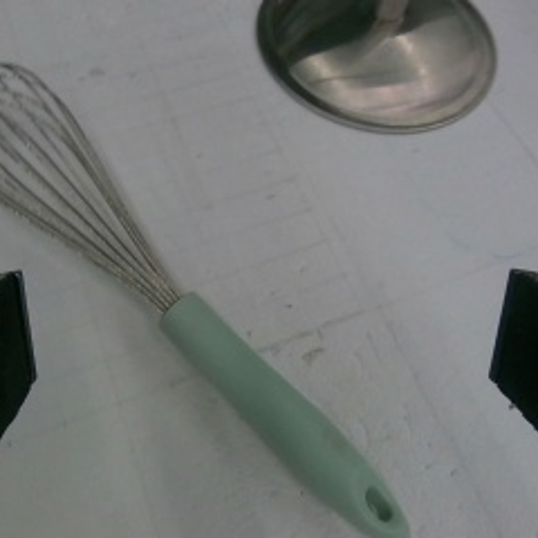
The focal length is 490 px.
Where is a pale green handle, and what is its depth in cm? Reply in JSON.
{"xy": [319, 453], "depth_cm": 18.3}
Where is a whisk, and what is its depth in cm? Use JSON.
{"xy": [21, 151], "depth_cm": 25.7}
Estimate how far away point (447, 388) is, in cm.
21.5
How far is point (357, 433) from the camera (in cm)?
20.6
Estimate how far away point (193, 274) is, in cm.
23.3
